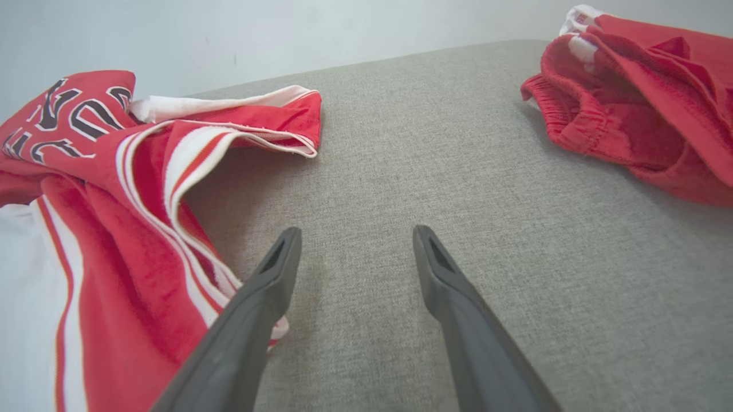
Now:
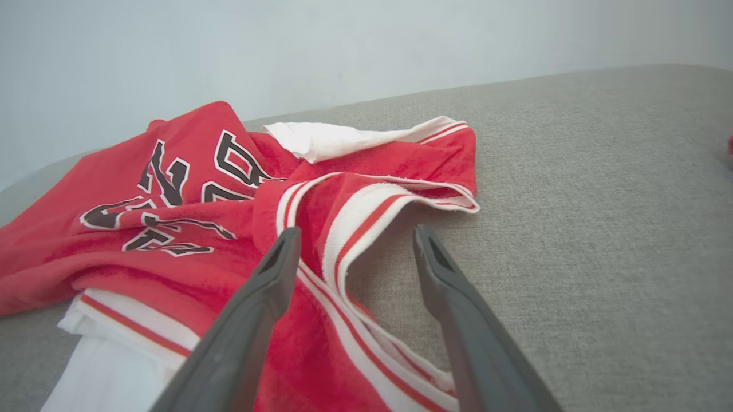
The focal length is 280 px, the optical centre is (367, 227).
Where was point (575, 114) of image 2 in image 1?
[419, 81]
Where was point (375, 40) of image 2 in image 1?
[264, 23]
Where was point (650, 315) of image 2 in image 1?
[427, 221]
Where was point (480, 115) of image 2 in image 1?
[343, 86]
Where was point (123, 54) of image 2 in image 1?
out of view
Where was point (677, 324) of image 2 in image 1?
[446, 225]
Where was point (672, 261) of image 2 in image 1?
[455, 181]
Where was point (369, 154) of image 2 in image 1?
[218, 119]
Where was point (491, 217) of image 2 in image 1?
[325, 165]
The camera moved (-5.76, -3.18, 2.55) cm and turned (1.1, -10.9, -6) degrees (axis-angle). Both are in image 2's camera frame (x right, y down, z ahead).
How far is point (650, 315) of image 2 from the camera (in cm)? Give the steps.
Same point in image 1: (427, 221)
Lens distortion: too large to triangulate
Depth ~ 10.8 cm
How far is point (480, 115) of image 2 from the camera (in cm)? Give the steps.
Same point in image 1: (343, 86)
Lens distortion: small
Without the rotation = (343, 86) rotated by (-1.1, 10.9, 6) degrees = (411, 93)
Disparity in x = 411 - 480 = -69 px
Pixels from centre = 411 - 367 = 44 px
Depth = (focal length * move right - pixels from centre * move ahead) / disparity = (280 * (-5.76) - 44 * 2.55) / (-69) = (-1612.8 - 112.2) / (-69) = -1725 / (-69) = 25.0 cm
